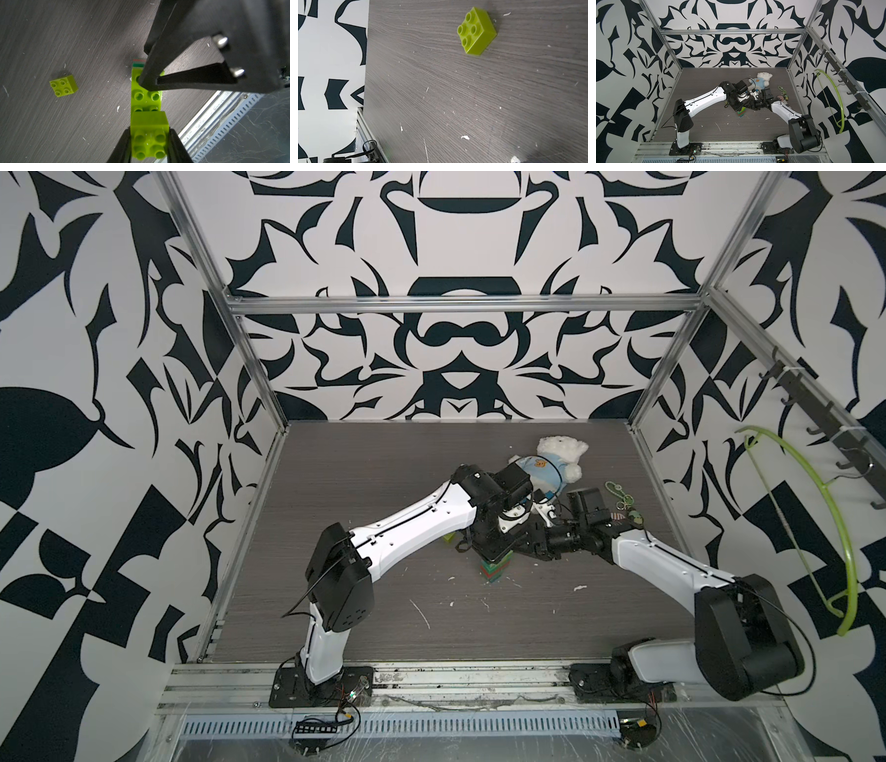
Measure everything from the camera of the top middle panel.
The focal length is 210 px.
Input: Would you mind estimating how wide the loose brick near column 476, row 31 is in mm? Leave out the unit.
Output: 38
